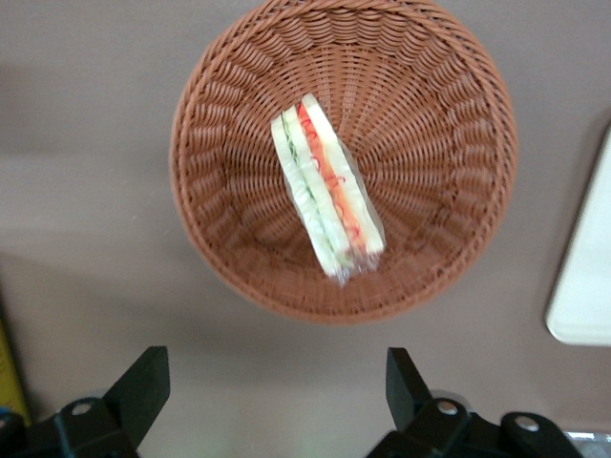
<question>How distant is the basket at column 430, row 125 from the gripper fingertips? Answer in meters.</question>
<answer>~0.259 meters</answer>
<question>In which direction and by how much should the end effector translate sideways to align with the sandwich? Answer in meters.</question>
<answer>0.028 meters to the right</answer>
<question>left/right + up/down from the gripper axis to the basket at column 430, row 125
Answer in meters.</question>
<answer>0.124 meters to the right, 0.120 meters up</answer>
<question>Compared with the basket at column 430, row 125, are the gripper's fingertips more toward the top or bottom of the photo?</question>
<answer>bottom</answer>
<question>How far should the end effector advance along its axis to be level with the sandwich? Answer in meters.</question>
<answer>~0.128 meters</answer>
